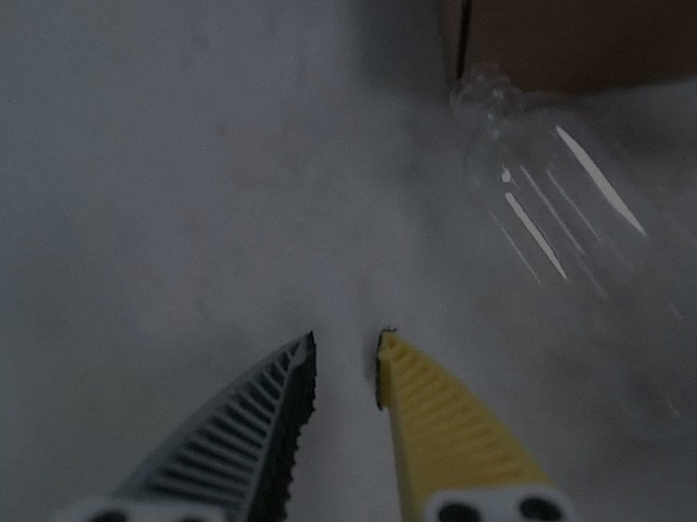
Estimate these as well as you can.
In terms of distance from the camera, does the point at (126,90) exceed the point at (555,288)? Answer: Yes.
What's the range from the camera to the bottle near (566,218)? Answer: 161mm.
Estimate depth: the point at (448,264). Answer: 163mm.
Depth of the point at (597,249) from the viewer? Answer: 157mm.
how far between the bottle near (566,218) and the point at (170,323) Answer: 139mm.
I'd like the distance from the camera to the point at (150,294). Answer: 177mm.
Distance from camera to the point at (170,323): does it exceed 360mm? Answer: No.
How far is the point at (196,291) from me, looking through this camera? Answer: 174mm.
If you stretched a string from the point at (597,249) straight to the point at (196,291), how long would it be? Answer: 135mm.
